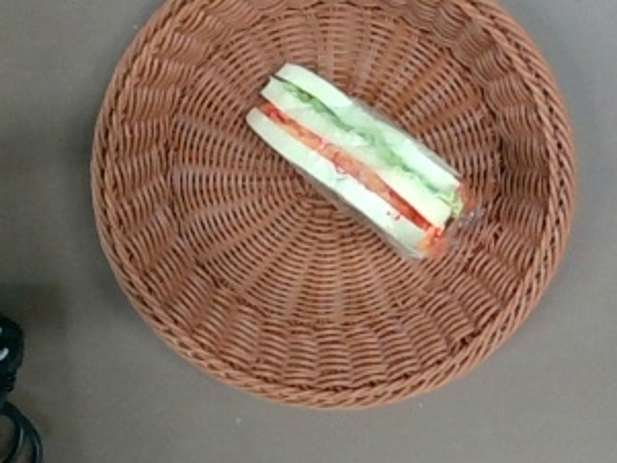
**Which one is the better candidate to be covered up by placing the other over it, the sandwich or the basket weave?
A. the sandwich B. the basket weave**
A

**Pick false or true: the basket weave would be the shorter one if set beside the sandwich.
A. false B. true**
A

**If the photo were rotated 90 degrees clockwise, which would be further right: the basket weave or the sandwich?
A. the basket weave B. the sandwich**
B

